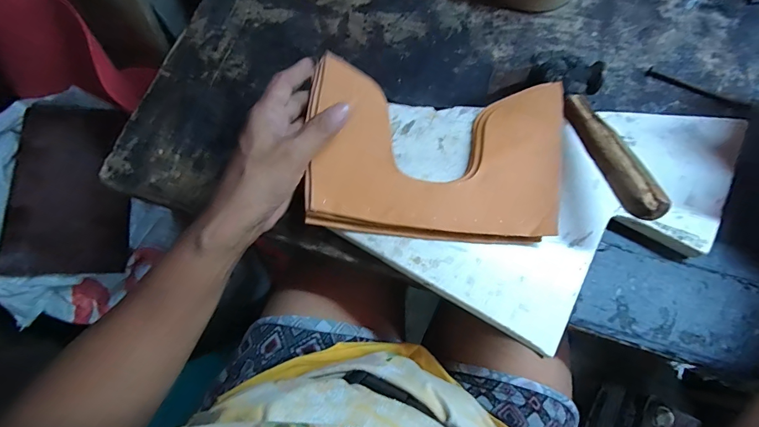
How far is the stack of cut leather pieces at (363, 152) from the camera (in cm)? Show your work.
Opposite edges: (305, 118), (560, 149)
Actual span parallel to the image plane ≈ 21.2 cm
Apparent span = √((560 - 305)² + (149 - 118)²) = 257 px
Focal length ≈ 370 px
Distance = focal length · actual span / apparent span = 370 · 21.2 / 257 = 30.5 cm
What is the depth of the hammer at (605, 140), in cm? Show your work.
Opposite edges: (539, 54), (662, 215)
Actual span parallel to the image plane ≈ 16.5 cm
Apparent span = √((662 - 539)² + (215 - 54)²) = 203 px
Distance = focal length · actual span / apparent span = 370 · 16.5 / 203 = 30.1 cm
